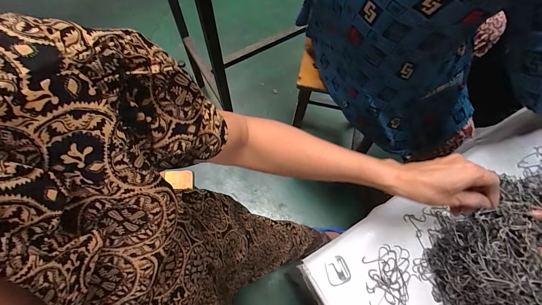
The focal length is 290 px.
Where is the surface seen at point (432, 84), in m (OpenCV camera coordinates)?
(0.311, -0.130, 0.565)

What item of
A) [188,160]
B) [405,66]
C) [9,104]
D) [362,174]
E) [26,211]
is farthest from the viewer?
[405,66]

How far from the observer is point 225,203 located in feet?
1.97

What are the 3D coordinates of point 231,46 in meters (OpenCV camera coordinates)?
(-0.222, -0.593, 1.641)

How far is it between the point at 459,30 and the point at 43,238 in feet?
1.74

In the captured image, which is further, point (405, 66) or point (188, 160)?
point (405, 66)

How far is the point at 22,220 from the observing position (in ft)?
0.56

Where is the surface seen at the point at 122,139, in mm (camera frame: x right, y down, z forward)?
(-100, -9, 198)

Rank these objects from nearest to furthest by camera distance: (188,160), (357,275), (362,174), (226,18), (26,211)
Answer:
(26,211)
(188,160)
(362,174)
(357,275)
(226,18)

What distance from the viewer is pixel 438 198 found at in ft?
1.14

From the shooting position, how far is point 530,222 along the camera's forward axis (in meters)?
0.39

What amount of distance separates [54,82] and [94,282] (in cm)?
19.4

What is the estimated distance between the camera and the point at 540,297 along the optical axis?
347 millimetres

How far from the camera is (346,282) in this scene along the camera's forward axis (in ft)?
1.45

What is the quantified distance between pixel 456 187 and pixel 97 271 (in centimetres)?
38.5

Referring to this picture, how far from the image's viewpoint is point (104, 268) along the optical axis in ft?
0.87

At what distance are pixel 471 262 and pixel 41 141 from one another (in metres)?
0.49

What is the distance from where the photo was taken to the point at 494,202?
36.9 cm

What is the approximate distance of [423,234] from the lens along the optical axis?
469mm

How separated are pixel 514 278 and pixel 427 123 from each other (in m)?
0.37

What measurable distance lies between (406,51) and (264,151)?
0.29m

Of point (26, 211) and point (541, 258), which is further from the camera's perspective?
point (541, 258)

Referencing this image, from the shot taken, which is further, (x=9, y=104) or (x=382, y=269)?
(x=382, y=269)
